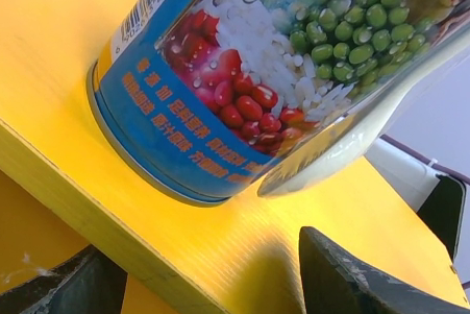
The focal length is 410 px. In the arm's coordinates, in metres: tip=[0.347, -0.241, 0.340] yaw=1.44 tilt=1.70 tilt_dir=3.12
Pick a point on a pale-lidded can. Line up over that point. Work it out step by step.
Pale-lidded can: at (261, 37)
Going straight down, the gripper lands at: (211, 235)
Gap right in the picture ≈ -0.040 m (measured parallel to the ground, though from here the point appears right of the landing spot)
Gap up in the picture ≈ -0.005 m (measured parallel to the ground, though from here the point appears above the landing spot)
Picture right, in the arm's axes = (cos(yaw), sin(yaw)) = (cos(1.44), sin(1.44)) = (0.130, 0.991)
Picture up, in the arm's axes = (-sin(yaw), cos(yaw)) = (-0.991, 0.130)
Move = gap right * picture right + gap up * picture up = -0.040 * (0.130, 0.991) + (-0.005) * (-0.991, 0.130) = (0.000, -0.040) m
Goal = tip + move = (0.347, -0.241) + (0.000, -0.040) = (0.347, -0.281) m
Length of the move = sqrt(0.000^2 + (-0.040)^2) = 0.040 m
Already lined up (within 0.02 m)? 0.040 >= 0.02, so no
